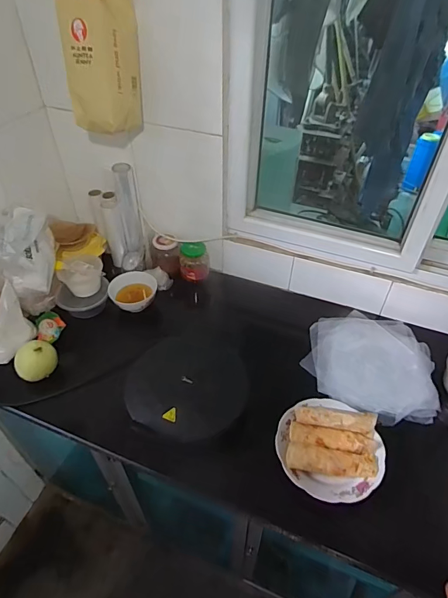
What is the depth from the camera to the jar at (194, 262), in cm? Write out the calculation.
Opposite edges: (196, 242), (195, 282)
Real span across the view ~ 11.6 cm
Apparent span = sqrt((196 - 195)**2 + (282 - 242)**2) = 40 px
Focal length ~ 390 px
Distance = focal length * real span / apparent span = 390 * 11.6 / 40 = 113.1 cm
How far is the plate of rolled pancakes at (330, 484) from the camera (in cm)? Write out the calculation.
Opposite edges: (275, 449), (385, 449)
Real span across the view ~ 21.5 cm
Apparent span = 385 - 275 = 110 px
Distance = focal length * real span / apparent span = 390 * 21.5 / 110 = 76.2 cm
